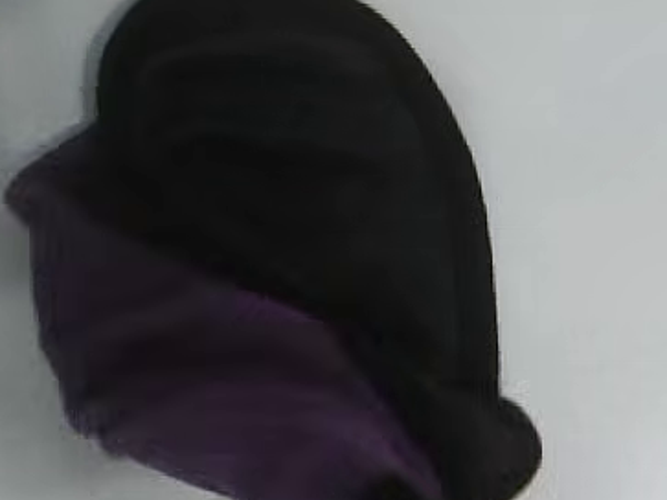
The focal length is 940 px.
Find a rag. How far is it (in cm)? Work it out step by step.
Pixel: (271, 300)
Edge pixels: (110, 453), (498, 360)
Apparent span = sqrt((498 - 110)^2 + (453 - 360)^2) = 399 px
Real span: about 9.1 cm
Depth = focal length * real span / apparent span = 940 * 9.1 / 399 = 21.4 cm
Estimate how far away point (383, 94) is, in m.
0.21
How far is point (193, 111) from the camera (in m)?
0.21
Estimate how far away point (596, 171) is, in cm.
21.5
